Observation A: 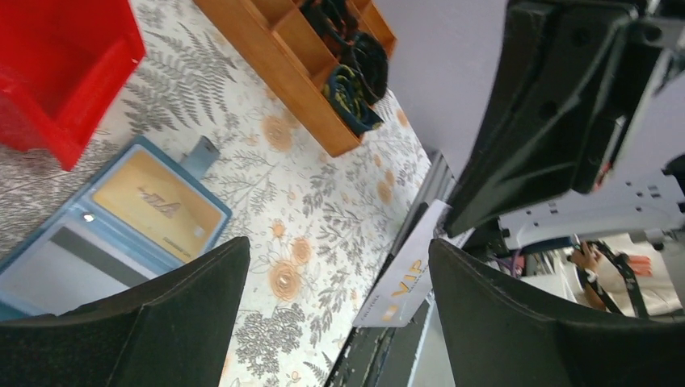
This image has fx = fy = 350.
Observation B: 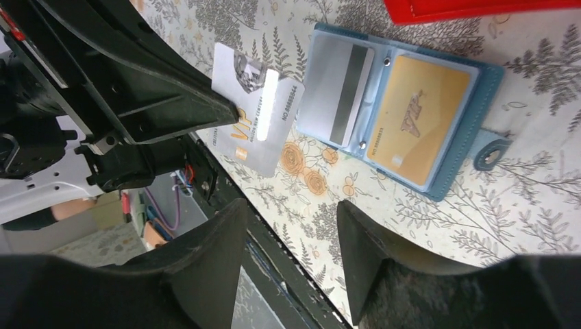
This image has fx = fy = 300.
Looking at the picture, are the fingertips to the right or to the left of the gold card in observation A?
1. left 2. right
2
